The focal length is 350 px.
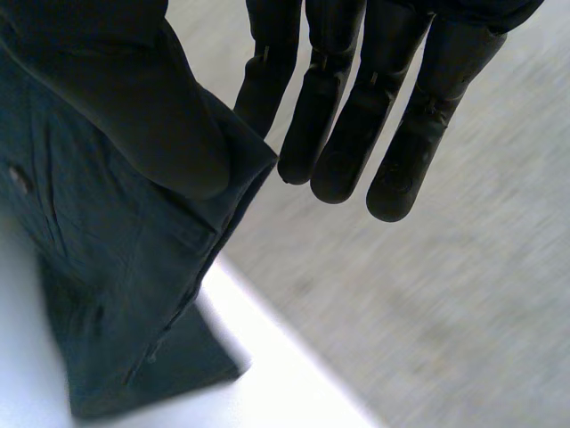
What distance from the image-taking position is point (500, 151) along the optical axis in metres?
0.486

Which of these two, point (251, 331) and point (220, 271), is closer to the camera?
point (251, 331)

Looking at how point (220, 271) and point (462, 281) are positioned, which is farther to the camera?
point (220, 271)

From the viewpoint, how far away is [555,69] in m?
0.471

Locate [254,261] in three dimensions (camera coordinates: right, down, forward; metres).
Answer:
(-0.047, 0.086, 0.597)

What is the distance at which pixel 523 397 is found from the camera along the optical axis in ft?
1.503

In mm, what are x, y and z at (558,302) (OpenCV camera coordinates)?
(360, 119, 452)

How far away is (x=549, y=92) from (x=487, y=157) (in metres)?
0.114

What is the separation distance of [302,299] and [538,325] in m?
0.324

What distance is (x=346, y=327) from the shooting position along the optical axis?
0.540 metres

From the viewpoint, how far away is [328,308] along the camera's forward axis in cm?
55.0

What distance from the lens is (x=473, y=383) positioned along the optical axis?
0.478 meters

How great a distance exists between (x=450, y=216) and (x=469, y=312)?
136 mm

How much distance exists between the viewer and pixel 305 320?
561 mm

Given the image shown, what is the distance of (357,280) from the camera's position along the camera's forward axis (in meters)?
0.539

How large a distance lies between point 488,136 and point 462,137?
0.033m

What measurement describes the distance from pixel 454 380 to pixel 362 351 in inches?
5.06

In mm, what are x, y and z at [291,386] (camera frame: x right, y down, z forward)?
(13, 224, 447)

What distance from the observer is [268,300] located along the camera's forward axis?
58.4 centimetres

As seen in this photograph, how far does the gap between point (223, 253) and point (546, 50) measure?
1.859ft
